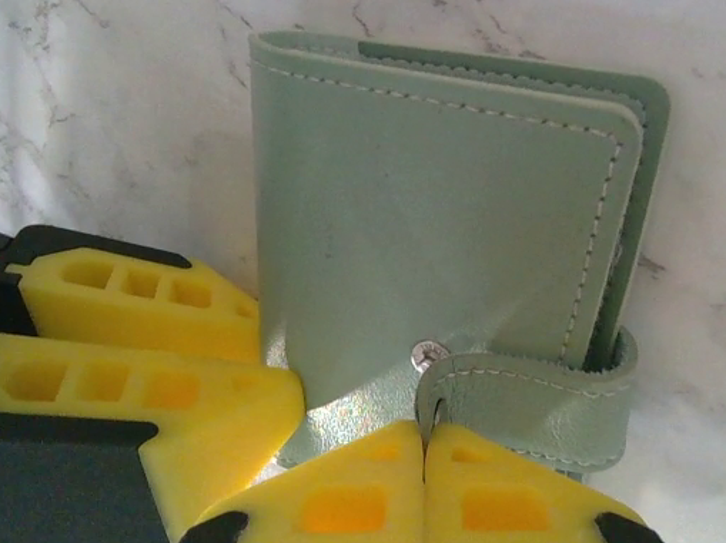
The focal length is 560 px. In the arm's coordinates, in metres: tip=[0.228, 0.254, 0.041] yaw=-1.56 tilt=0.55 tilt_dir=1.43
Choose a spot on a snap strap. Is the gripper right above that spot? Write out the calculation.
Snap strap: at (535, 391)
Where the gripper would land: (451, 423)
Error right in the image ≈ 0.014 m
Error up in the image ≈ 0.009 m
Image right, in the arm's axes = (cos(yaw), sin(yaw)) = (cos(-1.56), sin(-1.56)) = (0.011, -1.000)
Image up, in the arm's axes = (-sin(yaw), cos(yaw)) = (1.000, 0.011)
Move = error right × image right + error up × image up = 0.014 × (0.011, -1.000) + 0.009 × (1.000, 0.011) = (0.009, -0.014) m
Target = tip + move = (0.228, 0.254) + (0.009, -0.014) = (0.237, 0.240) m
Length of the move = √(0.009² + (-0.014)²) = 0.017 m
Lined up (within 0.02 m)? 0.017 < 0.02, so yes
